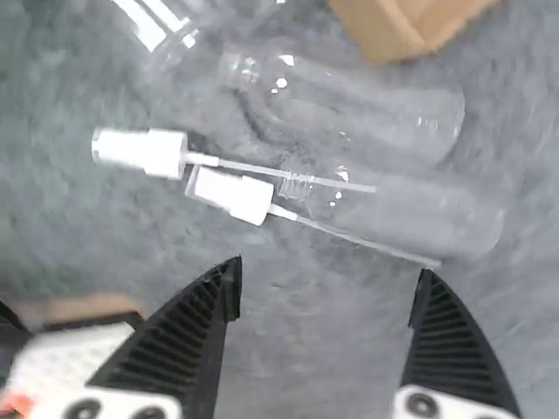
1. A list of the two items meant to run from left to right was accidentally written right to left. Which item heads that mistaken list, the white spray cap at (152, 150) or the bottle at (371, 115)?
The bottle
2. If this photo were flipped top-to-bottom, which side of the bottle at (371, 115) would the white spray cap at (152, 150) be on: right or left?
Left
